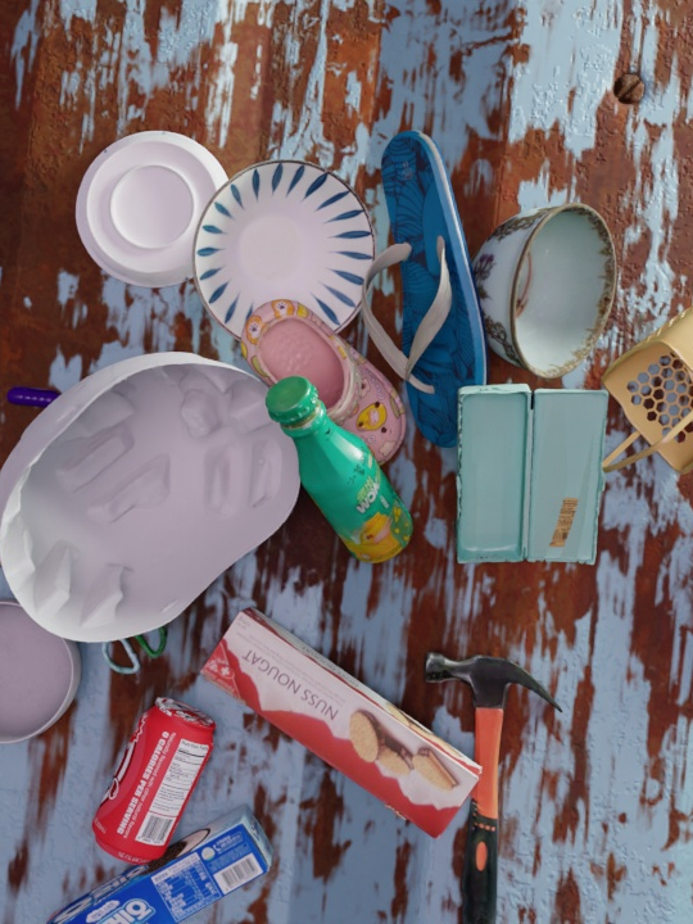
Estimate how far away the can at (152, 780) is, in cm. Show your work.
Endpoints: (188, 705), (118, 859)
Actual size: about 16.0 cm
Size in the image = sqrt((188 - 118)^2 + (859 - 705)^2) = 169 px
Focal length: about 1180 px
Depth = focal length * actual size / size in the image = 1180 * 16.0 / 169 = 111.7 cm
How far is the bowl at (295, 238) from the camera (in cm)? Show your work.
Endpoints: (193, 246), (375, 246)
Actual size: about 17.3 cm
Size in the image = 375 - 193 = 182 px
Depth = focal length * actual size / size in the image = 1180 * 17.3 / 182 = 112.2 cm
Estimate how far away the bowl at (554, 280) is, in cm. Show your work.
Endpoints: (546, 207), (546, 379)
Actual size: about 16.0 cm
Size in the image = 379 - 207 = 172 px
Depth = focal length * actual size / size in the image = 1180 * 16.0 / 172 = 109.8 cm
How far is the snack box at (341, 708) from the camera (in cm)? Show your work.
Endpoints: (222, 635), (463, 805)
Actual size: about 27.7 cm
Size in the image = sqrt((463 - 222)^2 + (805 - 635)^2) = 295 px
Depth = focal length * actual size / size in the image = 1180 * 27.7 / 295 = 110.8 cm
